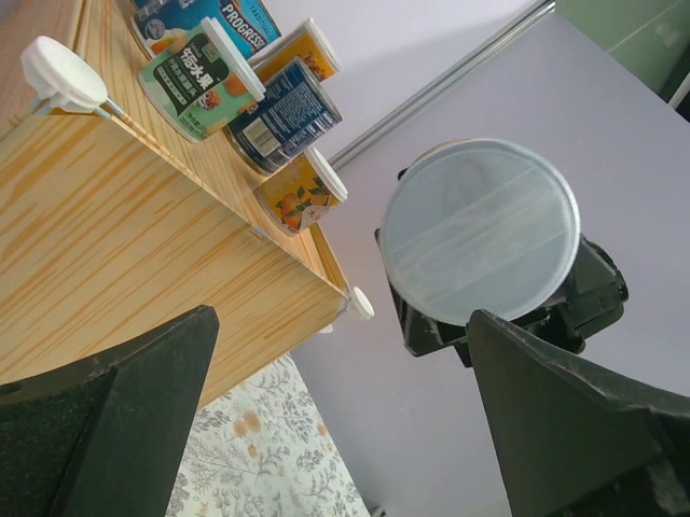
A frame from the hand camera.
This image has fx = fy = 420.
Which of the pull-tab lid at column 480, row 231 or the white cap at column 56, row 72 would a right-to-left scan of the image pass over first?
The pull-tab lid

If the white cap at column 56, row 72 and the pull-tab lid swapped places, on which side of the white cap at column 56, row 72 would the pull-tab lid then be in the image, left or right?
Left

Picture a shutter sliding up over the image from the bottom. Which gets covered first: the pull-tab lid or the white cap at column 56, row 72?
The pull-tab lid

